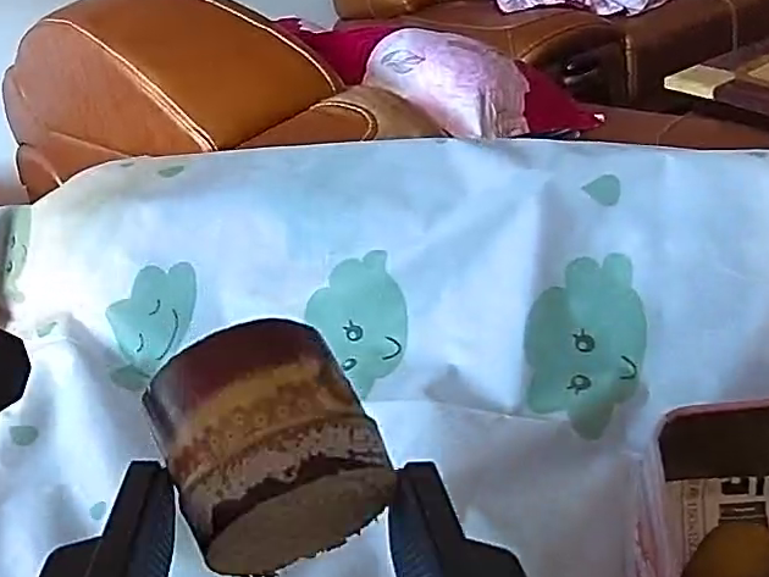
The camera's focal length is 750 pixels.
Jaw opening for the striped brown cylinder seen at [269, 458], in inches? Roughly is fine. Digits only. 1
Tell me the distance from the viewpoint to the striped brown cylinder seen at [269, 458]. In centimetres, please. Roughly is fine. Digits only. 10
